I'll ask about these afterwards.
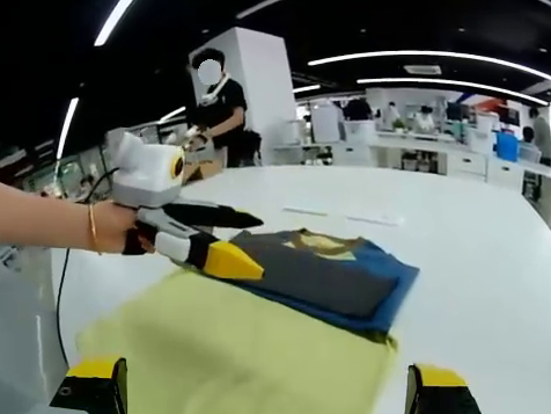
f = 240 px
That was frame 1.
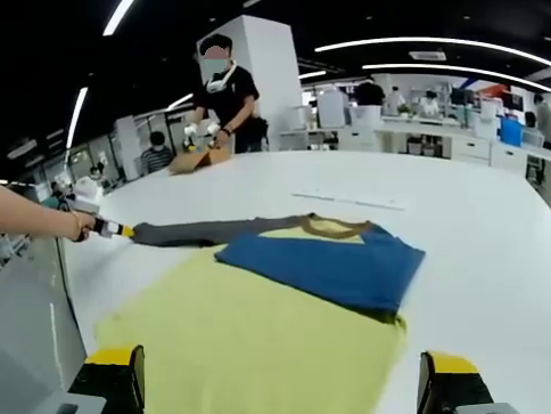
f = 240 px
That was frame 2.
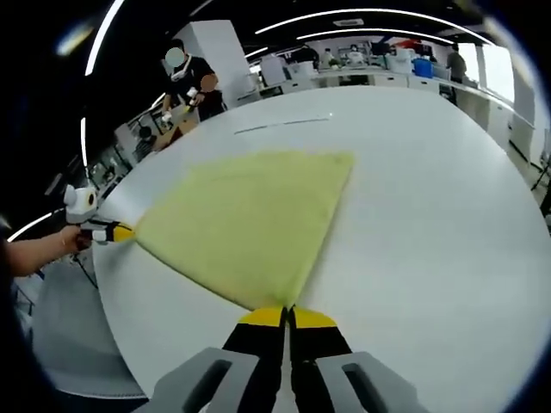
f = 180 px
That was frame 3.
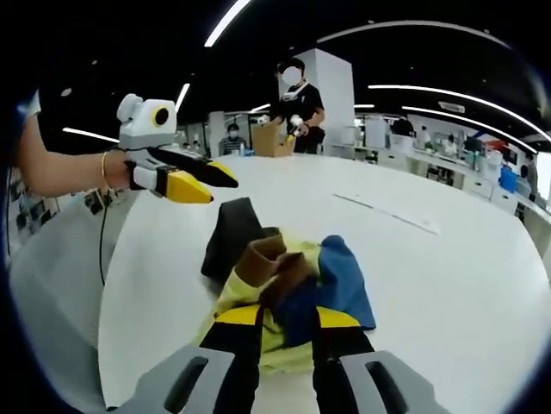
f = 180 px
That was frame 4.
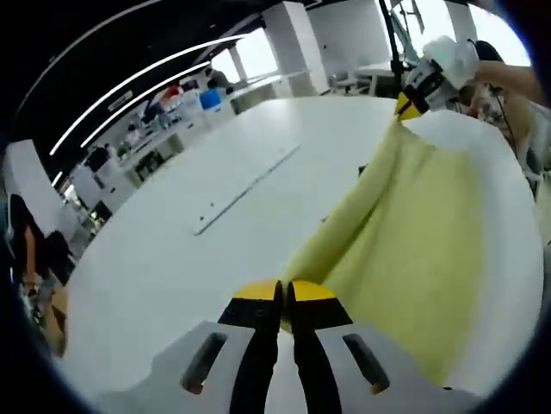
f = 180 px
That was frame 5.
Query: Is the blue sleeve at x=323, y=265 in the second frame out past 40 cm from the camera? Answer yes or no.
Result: no
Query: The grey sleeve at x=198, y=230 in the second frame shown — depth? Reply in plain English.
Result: Roughly 51.0 cm.
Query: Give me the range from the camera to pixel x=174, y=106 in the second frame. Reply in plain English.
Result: Roughly 515.7 cm from the viewpoint.
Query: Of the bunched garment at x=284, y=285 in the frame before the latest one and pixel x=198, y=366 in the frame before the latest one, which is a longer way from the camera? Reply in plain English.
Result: Probably the bunched garment at x=284, y=285 in the frame before the latest one.
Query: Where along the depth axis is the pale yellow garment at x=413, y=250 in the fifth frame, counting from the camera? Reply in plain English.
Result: It's about 13.9 cm away.
